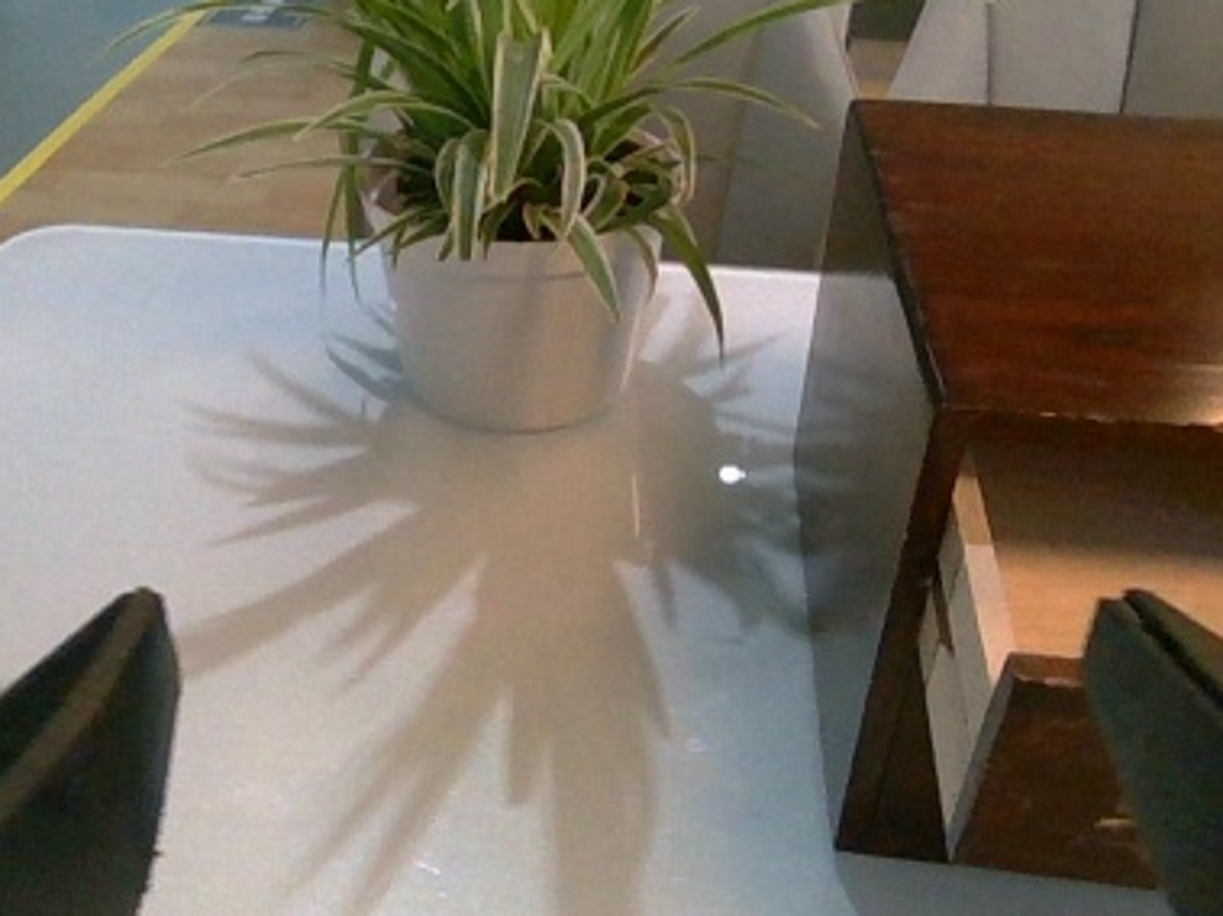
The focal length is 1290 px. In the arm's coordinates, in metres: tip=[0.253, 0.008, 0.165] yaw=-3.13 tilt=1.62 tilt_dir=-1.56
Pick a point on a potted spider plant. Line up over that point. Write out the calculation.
Potted spider plant: pixel (511, 124)
Where the gripper would land: below the picture
Offset right in the picture ≈ -0.001 m
Offset up in the picture ≈ 0.427 m
Picture right, in the arm's axes = (cos(yaw), sin(yaw)) = (cos(-3.13), sin(-3.13)) = (-1.000, -0.012)
Picture up, in the arm's axes = (-sin(yaw), cos(yaw)) = (0.012, -1.000)
Move = offset right × picture right + offset up × picture up = -0.001 × (-1.000, -0.012) + 0.427 × (0.012, -1.000) = (0.006, -0.427) m
New position = tip + move = (0.253, 0.008) + (0.006, -0.427) = (0.259, -0.419) m
Distance to move = √(0.006² + (-0.427)²) = 0.427 m
Lined up to begin with (within 0.02 m)? 0.427 ≥ 0.02, so no
